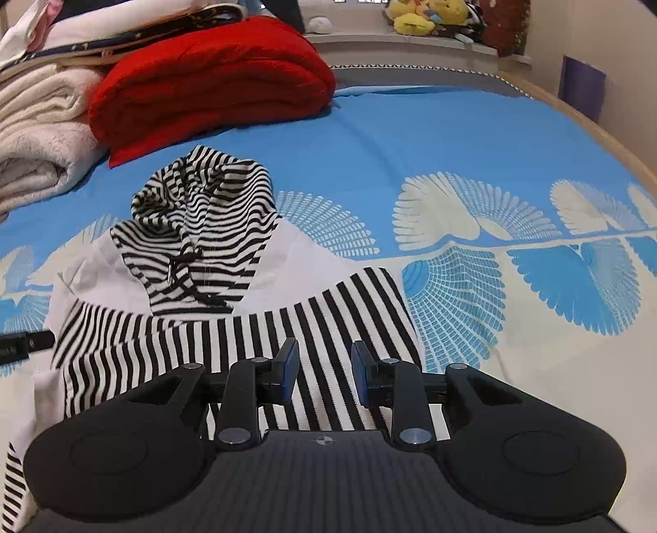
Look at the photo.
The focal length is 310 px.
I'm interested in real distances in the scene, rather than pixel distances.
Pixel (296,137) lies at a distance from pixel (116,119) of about 41.6 cm.
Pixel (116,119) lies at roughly 49.7 cm from the camera.
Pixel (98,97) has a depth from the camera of 43.6 cm.
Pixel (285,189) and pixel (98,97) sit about 49.5 cm from each other.
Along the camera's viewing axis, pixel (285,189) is 44.3 cm out.
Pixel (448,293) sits 29.9 cm from the camera.
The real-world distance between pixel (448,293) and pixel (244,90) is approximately 55.4 cm.
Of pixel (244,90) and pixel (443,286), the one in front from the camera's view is pixel (443,286).
